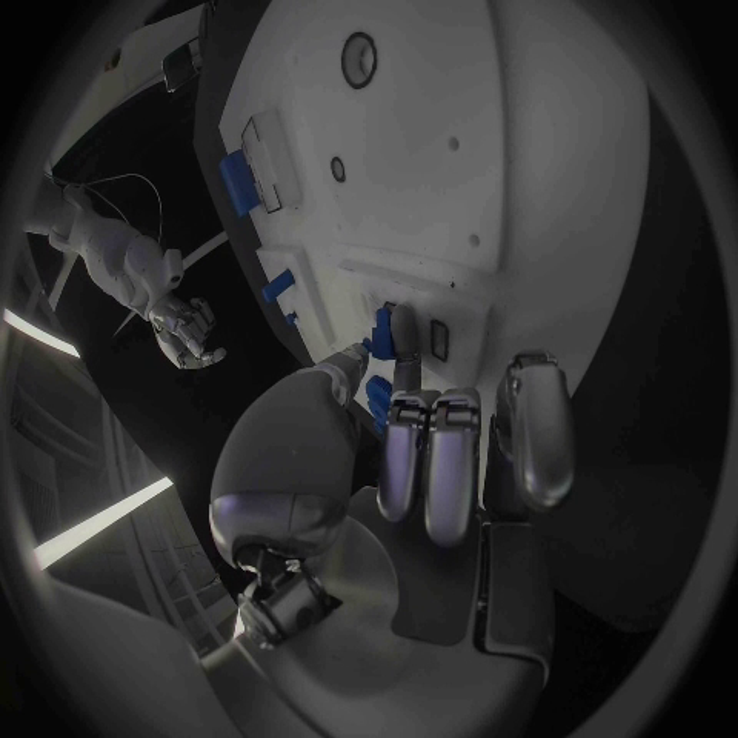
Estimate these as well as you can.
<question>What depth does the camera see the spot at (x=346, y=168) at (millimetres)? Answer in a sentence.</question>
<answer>The camera is separated from the spot at (x=346, y=168) by 93 millimetres.</answer>
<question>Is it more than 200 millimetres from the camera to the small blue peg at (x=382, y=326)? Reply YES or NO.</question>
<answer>NO</answer>
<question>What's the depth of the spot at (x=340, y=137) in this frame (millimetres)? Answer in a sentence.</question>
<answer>The depth of the spot at (x=340, y=137) is 83 millimetres.</answer>
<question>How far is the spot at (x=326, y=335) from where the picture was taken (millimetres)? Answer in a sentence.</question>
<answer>The depth of the spot at (x=326, y=335) is 250 millimetres.</answer>
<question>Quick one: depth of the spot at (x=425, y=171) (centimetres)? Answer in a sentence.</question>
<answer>The z-distance from the camera to the spot at (x=425, y=171) is 6.8 centimetres.</answer>
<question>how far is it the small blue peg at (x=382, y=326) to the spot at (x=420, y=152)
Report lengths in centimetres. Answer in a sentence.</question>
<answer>The direct distance between the small blue peg at (x=382, y=326) and the spot at (x=420, y=152) works out to 7.9 centimetres.</answer>
